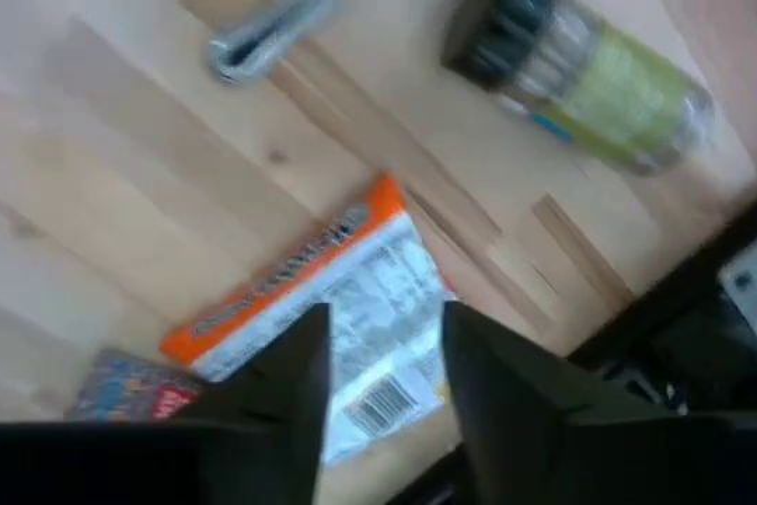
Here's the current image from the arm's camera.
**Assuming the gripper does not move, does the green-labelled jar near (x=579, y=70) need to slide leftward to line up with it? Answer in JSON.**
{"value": true}

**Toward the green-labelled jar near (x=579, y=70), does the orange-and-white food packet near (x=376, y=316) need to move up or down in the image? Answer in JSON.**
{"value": "up"}

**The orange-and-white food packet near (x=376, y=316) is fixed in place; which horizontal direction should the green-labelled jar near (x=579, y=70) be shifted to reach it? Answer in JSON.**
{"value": "left"}

